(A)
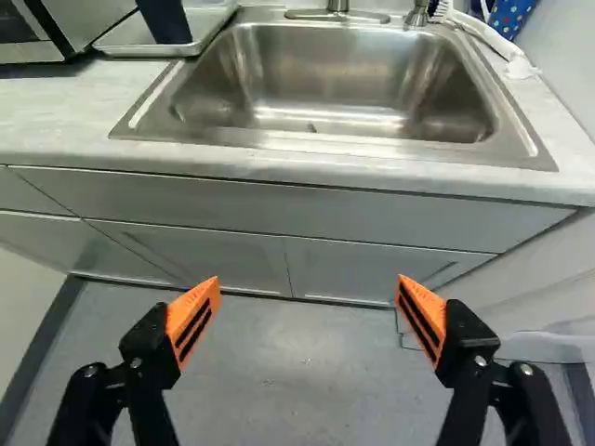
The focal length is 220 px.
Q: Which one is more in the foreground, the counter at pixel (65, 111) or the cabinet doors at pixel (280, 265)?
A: The counter
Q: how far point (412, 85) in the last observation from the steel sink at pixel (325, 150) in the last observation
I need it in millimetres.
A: 472 millimeters
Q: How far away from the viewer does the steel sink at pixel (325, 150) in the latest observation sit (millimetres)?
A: 304 millimeters
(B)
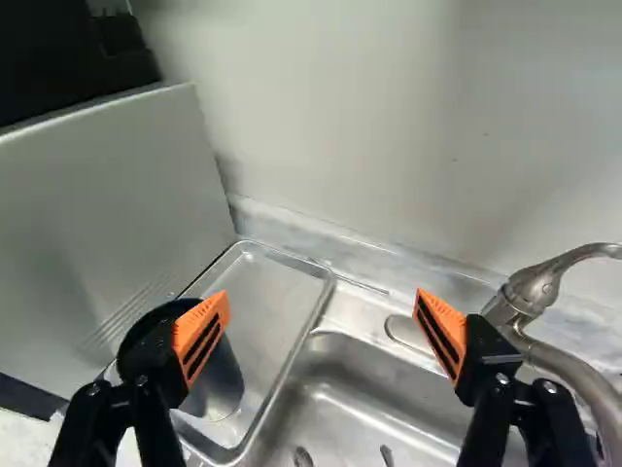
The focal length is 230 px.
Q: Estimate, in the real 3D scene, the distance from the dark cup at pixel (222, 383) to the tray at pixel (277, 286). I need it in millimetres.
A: 217 millimeters
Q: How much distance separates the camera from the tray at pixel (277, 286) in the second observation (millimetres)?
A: 467 millimeters
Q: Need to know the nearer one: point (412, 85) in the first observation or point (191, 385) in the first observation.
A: Point (412, 85) in the first observation
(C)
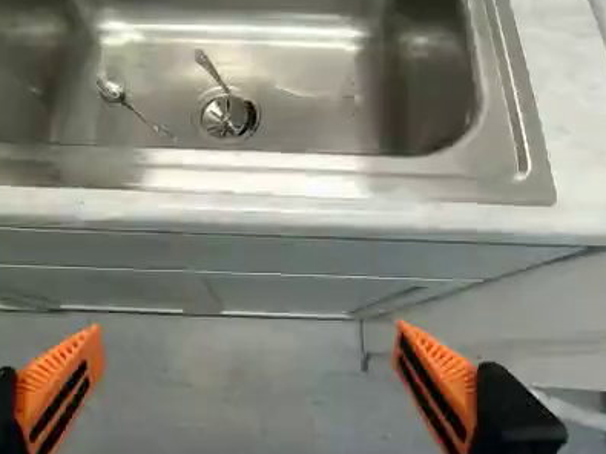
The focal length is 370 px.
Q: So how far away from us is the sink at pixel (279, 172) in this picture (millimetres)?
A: 332 millimeters
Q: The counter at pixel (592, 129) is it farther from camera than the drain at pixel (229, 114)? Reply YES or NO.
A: NO
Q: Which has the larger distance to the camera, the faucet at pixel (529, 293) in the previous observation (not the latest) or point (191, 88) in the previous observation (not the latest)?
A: Point (191, 88) in the previous observation (not the latest)
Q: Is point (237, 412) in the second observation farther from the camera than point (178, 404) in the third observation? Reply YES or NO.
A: NO
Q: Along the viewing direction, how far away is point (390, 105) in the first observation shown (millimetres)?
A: 637 millimeters
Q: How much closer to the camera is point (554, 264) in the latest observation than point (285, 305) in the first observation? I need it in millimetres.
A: 549 millimeters
